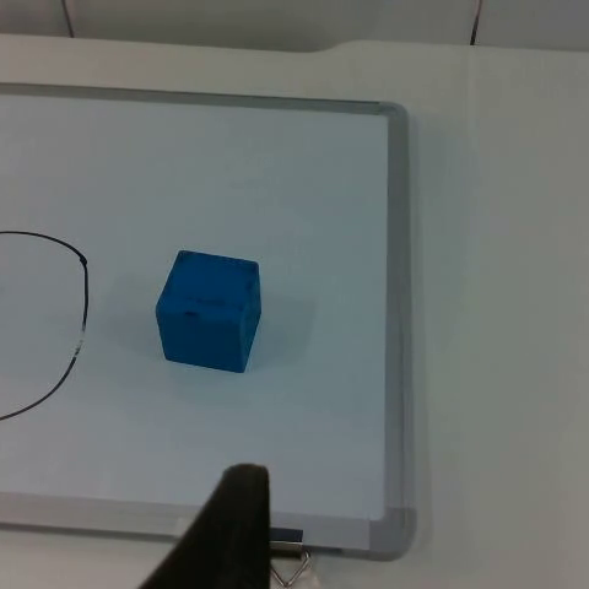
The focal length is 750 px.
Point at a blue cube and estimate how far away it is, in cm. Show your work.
Location: (209, 307)
Endpoints: (199, 364), (217, 255)
Size in pixels = sqrt((217 - 199)^2 + (364 - 255)^2) = 110 px
True size ≈ 6.8 cm
Distance = focal length * true size / size in pixels = 750 * 6.8 / 110 = 46.4 cm
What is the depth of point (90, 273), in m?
0.51
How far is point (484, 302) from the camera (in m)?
0.50
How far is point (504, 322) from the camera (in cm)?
49.2
